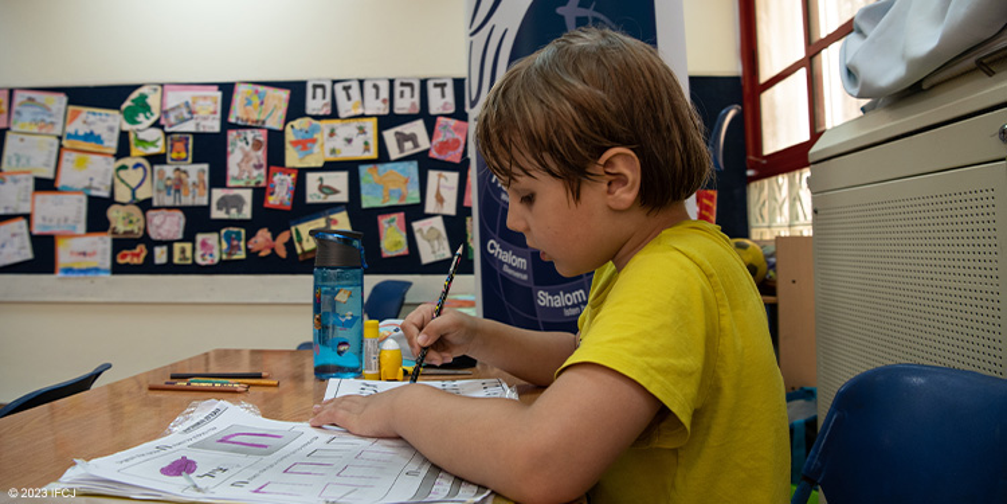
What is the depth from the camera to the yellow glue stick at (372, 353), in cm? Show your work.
Edges: (371, 319), (370, 379)
Physical span across the view: about 9.7 cm
Span in the image = sqrt((371 - 370)^2 + (379 - 319)^2) = 60 px
Focal length: about 600 px
Depth = focal length * physical span / span in the image = 600 * 9.7 / 60 = 97.0 cm
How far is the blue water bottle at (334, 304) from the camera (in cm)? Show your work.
Edges: (337, 229), (340, 378)
Physical span across the view: about 24.6 cm
Span in the image = sqrt((340 - 337)^2 + (378 - 229)^2) = 149 px
Depth = focal length * physical span / span in the image = 600 * 24.6 / 149 = 99.1 cm
